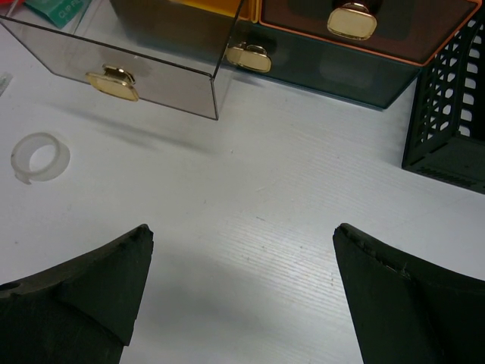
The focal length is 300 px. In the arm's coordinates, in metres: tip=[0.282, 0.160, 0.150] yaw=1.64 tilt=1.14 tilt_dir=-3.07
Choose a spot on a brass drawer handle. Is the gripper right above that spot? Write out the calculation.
Brass drawer handle: pixel (115, 83)
Going straight down, the gripper lands at: (243, 254)
Error right in the picture ≈ -0.092 m
Error up in the picture ≈ 0.113 m
Picture right, in the arm's axes = (cos(yaw), sin(yaw)) = (cos(1.64), sin(1.64)) = (-0.069, 0.998)
Picture up, in the arm's axes = (-sin(yaw), cos(yaw)) = (-0.998, -0.069)
Move = error right * picture right + error up * picture up = -0.092 * (-0.069, 0.998) + 0.113 * (-0.998, -0.069) = (-0.106, -0.100) m
Goal = tip + move = (0.282, 0.160) + (-0.106, -0.100) = (0.176, 0.060) m
Distance to move = sqrt((-0.106)^2 + (-0.100)^2) = 0.146 m
Lined up (within 0.02 m)? 0.146 >= 0.02, so no
